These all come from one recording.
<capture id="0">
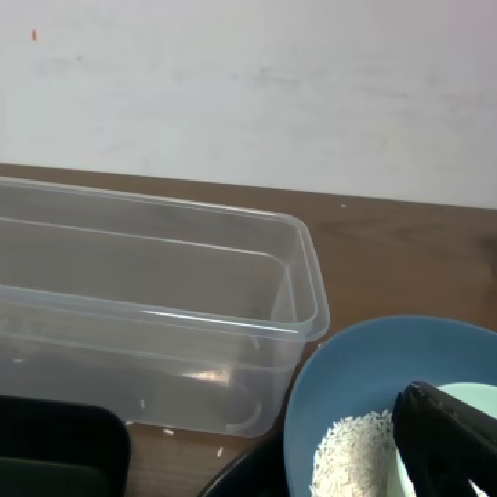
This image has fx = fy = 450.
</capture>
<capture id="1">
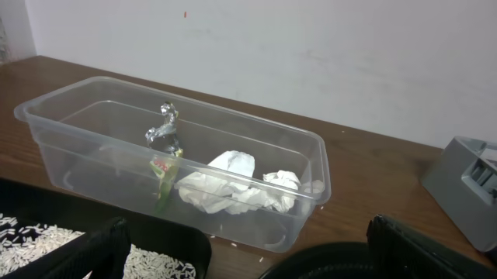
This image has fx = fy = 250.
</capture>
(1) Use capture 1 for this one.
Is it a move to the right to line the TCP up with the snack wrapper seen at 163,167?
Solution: Nope.
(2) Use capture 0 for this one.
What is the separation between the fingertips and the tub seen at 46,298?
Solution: 14.6 centimetres.
